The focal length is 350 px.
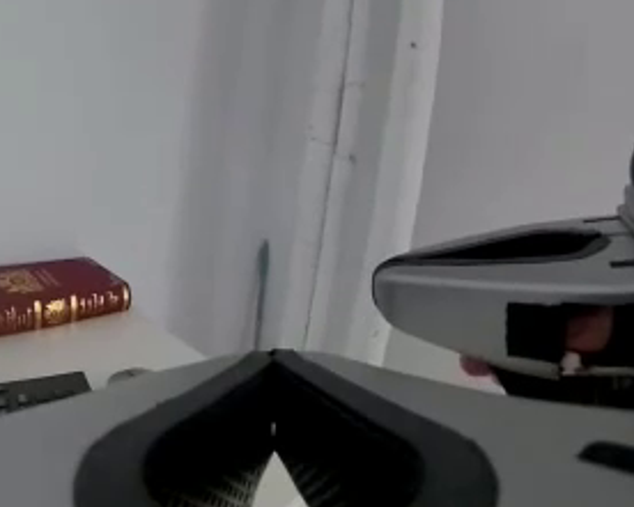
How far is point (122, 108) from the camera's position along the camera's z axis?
59.7 centimetres

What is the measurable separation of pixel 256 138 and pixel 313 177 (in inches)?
13.06

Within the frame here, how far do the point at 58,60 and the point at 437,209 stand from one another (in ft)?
2.90

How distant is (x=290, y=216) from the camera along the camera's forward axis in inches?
39.92

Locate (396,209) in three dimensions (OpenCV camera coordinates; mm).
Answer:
(150, -79, 655)

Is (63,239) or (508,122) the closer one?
(63,239)

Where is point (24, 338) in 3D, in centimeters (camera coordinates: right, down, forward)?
(-39.8, 14.2, 39.2)

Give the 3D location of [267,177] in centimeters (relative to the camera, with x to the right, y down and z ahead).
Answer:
(-14.9, -23.0, 103.4)

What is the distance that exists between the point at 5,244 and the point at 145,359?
1.152 ft

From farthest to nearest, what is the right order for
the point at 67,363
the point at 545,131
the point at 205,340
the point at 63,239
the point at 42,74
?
the point at 205,340, the point at 545,131, the point at 63,239, the point at 42,74, the point at 67,363

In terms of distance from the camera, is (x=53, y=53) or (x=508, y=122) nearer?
(x=53, y=53)

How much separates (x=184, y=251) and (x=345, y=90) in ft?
1.81

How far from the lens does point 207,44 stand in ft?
2.37

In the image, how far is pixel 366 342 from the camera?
2.302 feet

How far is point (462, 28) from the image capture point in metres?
0.71

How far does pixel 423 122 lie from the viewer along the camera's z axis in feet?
2.02

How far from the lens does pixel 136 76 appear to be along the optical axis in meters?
0.60

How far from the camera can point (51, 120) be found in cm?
48.4

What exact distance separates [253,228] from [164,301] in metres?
0.36

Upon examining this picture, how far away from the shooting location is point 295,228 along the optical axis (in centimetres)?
77.6

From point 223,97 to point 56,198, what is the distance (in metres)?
0.49

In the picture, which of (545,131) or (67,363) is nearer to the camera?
(67,363)

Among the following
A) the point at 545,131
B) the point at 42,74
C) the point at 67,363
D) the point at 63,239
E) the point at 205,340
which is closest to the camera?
the point at 67,363
